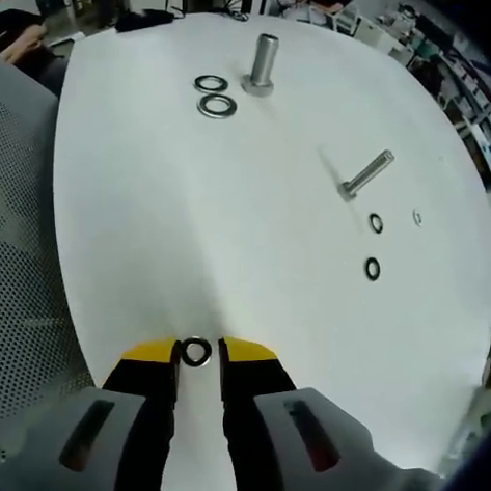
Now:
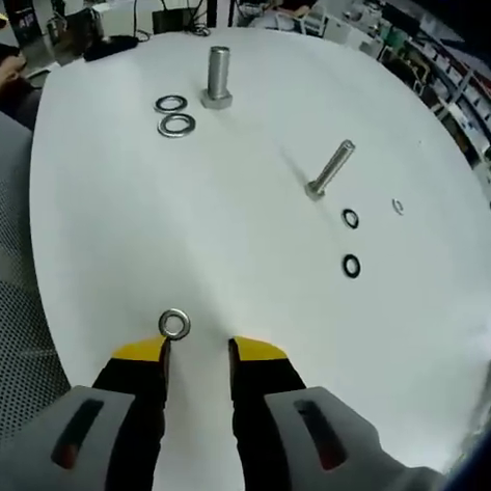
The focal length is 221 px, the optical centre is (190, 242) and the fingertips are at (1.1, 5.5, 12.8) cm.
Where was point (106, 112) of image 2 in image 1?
[141, 84]
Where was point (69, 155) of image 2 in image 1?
[99, 123]
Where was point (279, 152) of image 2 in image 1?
[316, 149]
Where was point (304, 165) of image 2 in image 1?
[339, 165]
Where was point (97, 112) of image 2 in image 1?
[131, 83]
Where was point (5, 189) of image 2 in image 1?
[20, 154]
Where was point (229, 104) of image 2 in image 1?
[270, 93]
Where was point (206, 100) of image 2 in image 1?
[247, 85]
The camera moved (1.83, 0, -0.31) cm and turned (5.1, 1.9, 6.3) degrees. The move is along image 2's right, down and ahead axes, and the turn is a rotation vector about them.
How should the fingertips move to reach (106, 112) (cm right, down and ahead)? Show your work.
In image 1: (141, 84)
Lens distortion: too large to triangulate
Depth by eye ~ 20.6 cm
Right of the camera ~ -9.5 cm
Down from the camera ~ -14.8 cm
Offset = (right, down, depth) - fingertips = (-9.5, -14.8, 20.6) - (1.1, 5.5, 12.8) = (-10.6, -20.3, 7.8) cm
Would the fingertips close on that exact spot? no
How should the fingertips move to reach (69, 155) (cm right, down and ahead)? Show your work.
In image 1: (99, 123)
Lens distortion: too large to triangulate
Depth by eye ~ 18.4 cm
Right of the camera ~ -12.1 cm
Down from the camera ~ -8.8 cm
Offset = (right, down, depth) - fingertips = (-12.1, -8.8, 18.4) - (1.1, 5.5, 12.8) = (-13.2, -14.3, 5.6) cm
Would the fingertips close on that exact spot? no
